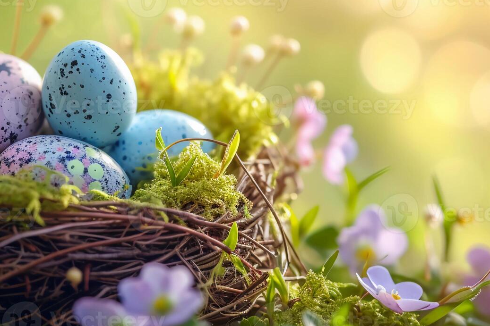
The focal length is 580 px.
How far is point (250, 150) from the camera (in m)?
0.254
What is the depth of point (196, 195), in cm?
19.3
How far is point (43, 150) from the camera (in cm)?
20.0
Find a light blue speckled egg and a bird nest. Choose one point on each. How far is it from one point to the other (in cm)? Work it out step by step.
Light blue speckled egg: pixel (66, 163), depth ≈ 19.9 cm
Bird nest: pixel (73, 245), depth ≈ 17.0 cm
Difference in the image plane ≈ 2.4 cm
Depth difference = 19.9 - 17.0 = 2.9 cm
Straight-line distance = √(difference in the image plane² + depth difference²) = √(2.4² + 2.9²) = 3.8 cm
